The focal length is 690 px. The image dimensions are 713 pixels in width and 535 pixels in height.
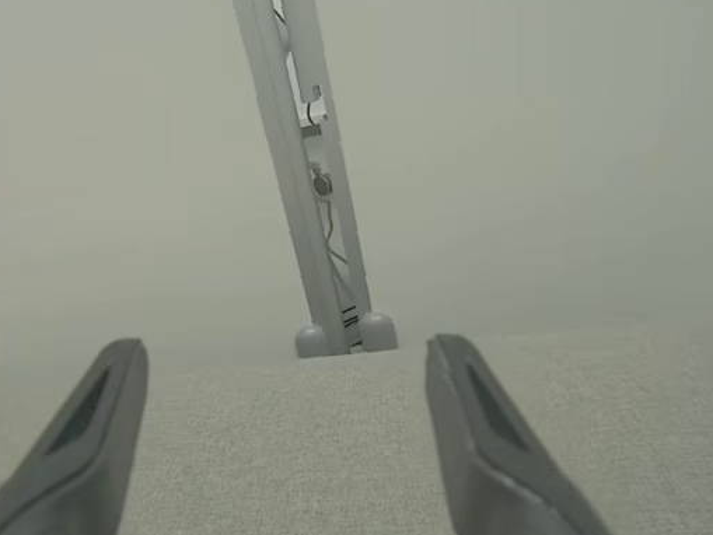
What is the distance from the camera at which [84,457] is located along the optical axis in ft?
0.263

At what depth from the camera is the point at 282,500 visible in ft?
1.119

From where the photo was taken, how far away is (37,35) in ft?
2.169

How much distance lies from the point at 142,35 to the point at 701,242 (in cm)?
59.8

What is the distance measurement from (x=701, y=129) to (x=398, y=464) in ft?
1.646

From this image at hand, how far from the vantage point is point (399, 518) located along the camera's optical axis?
1.053ft

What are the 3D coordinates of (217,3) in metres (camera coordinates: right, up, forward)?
(-0.133, 0.254, 0.648)

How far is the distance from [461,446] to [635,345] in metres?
0.381

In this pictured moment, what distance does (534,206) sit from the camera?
733mm

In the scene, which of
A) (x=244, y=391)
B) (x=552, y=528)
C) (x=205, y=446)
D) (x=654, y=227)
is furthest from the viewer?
(x=654, y=227)

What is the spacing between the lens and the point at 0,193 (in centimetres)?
73.6

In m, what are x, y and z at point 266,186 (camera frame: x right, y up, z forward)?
(-0.095, 0.084, 0.727)

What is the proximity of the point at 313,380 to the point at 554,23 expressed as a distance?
41.3 centimetres

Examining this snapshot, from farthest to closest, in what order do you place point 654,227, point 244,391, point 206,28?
1. point 654,227
2. point 206,28
3. point 244,391

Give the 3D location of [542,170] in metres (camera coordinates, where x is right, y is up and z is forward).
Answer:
(0.183, 0.097, 0.714)

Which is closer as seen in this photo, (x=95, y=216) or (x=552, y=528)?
(x=552, y=528)

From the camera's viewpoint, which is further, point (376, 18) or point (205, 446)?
point (376, 18)

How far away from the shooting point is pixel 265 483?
35.6 centimetres

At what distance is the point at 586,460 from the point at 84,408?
0.301 m

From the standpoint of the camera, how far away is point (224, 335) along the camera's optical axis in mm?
806

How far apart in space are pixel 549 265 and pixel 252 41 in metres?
0.386

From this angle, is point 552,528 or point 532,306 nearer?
point 552,528

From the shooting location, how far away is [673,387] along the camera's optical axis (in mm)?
394
